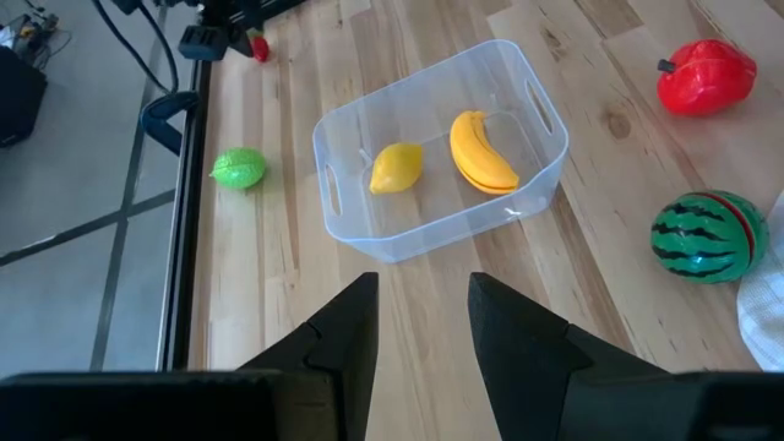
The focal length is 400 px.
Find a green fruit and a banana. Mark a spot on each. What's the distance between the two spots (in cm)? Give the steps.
Green fruit: at (240, 164), depth ~ 45.0 cm
Banana: at (485, 169), depth ~ 33.6 cm
Gap in the image plane ~ 25.3 cm
Depth gap = 45.0 - 33.6 = 11.4 cm
Total distance = sqrt(gap in the image plane**2 + depth gap**2) = sqrt(25.3**2 + 11.4**2) = 27.7 cm
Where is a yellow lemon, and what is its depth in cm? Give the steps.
Location: (398, 159)
Edge pixels: (373, 169), (422, 169)
Size in pixels = 422 - 373 = 49 px
Physical size ~ 4.7 cm
Depth = focal length * physical size / size in pixels = 400 * 4.7 / 49 = 38.4 cm
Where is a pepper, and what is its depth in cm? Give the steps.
Location: (706, 81)
Edge pixels: (707, 39), (707, 114)
Size in pixels = 114 - 39 = 75 px
Physical size ~ 5.6 cm
Depth = focal length * physical size / size in pixels = 400 * 5.6 / 75 = 29.9 cm
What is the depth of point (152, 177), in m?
2.101
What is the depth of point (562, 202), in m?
0.337
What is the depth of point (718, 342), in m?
0.261
